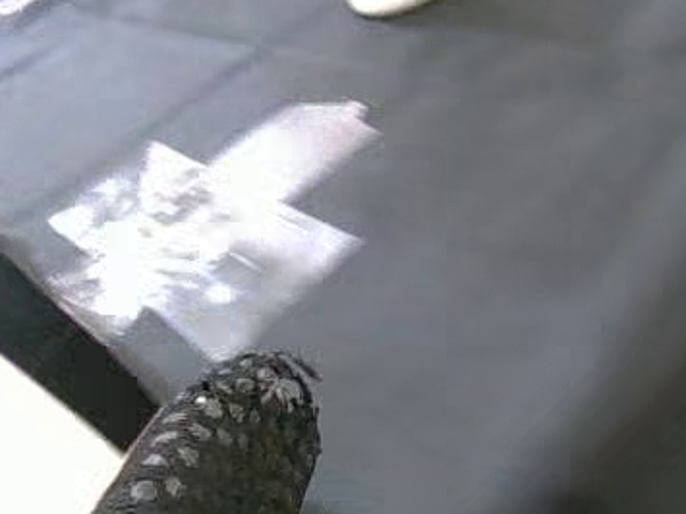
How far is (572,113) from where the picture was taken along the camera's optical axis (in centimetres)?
26.9

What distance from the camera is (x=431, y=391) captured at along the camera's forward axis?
0.683ft

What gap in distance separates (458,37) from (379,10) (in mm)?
53

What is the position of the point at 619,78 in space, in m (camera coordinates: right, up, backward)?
(0.098, 0.064, -0.273)

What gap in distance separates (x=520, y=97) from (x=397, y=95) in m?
0.054

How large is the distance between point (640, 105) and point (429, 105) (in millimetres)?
81

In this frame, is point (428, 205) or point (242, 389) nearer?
point (242, 389)

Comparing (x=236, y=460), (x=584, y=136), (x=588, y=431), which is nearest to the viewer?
(x=236, y=460)

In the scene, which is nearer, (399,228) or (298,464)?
(298,464)

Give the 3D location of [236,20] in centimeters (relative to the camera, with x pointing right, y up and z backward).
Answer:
(-5.4, 12.4, -43.1)

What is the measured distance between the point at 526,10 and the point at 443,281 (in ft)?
0.488

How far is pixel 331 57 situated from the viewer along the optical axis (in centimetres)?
35.8

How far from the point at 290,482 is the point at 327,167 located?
8.58 inches

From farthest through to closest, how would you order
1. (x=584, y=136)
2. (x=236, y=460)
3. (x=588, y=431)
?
(x=584, y=136)
(x=588, y=431)
(x=236, y=460)

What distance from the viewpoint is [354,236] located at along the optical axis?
0.875 ft

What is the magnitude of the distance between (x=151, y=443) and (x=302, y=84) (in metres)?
0.286

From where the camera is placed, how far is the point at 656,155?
0.786ft

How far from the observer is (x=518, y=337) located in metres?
0.210

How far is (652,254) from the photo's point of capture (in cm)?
21.3

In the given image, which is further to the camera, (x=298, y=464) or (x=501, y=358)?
(x=501, y=358)

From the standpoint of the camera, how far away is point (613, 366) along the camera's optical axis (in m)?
0.193

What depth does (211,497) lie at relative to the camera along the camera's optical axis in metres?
0.078

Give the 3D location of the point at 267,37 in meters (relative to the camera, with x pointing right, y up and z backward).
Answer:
(-0.035, 0.106, -0.398)
